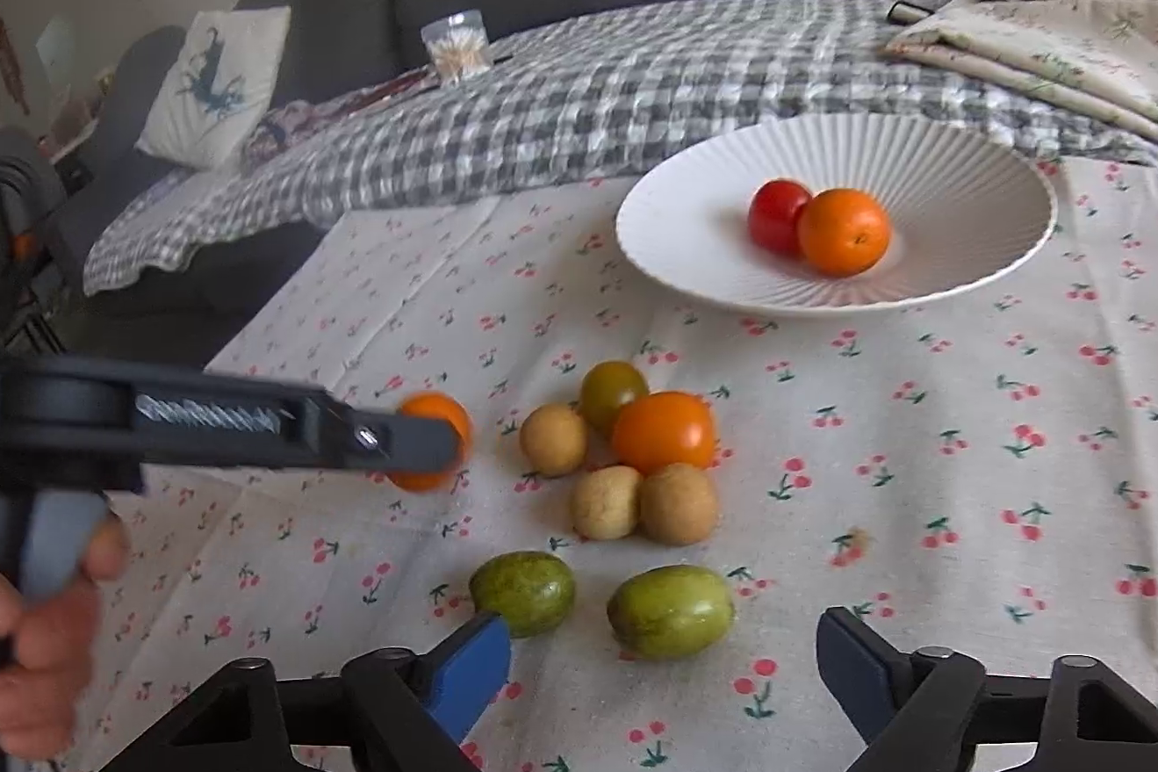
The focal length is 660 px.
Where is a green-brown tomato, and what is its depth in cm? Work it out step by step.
Pixel: (612, 392)
Endpoints: (585, 420), (632, 364)
Apparent size = √((632 − 585)² + (420 − 364)²) = 73 px
Physical size ≈ 2.9 cm
Depth = focal length × physical size / apparent size = 660 × 2.9 / 73 = 26.2 cm
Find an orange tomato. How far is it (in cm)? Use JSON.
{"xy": [665, 432], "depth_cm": 22.8}
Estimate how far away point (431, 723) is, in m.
0.073
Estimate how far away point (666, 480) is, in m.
0.214
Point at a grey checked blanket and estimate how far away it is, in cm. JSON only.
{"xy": [576, 92], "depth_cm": 45.5}
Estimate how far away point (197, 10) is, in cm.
110.3
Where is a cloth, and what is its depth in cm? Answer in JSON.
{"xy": [1104, 471], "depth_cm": 19.4}
